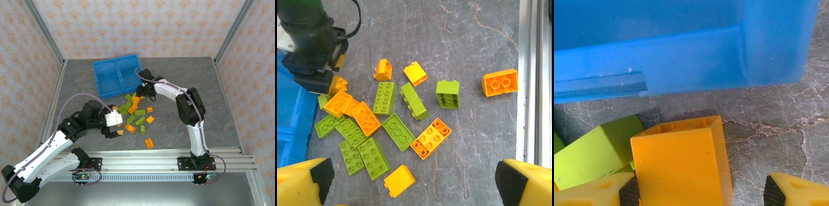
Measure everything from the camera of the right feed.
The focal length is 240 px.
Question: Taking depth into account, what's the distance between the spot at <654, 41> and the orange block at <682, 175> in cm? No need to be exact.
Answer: Straight line: 5 centimeters.

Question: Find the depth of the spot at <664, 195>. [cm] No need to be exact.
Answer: That's 9 centimeters.

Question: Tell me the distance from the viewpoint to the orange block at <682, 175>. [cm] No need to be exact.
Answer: I'd say 9 centimeters.

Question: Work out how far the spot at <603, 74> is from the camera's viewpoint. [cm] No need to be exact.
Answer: Approximately 7 centimeters.

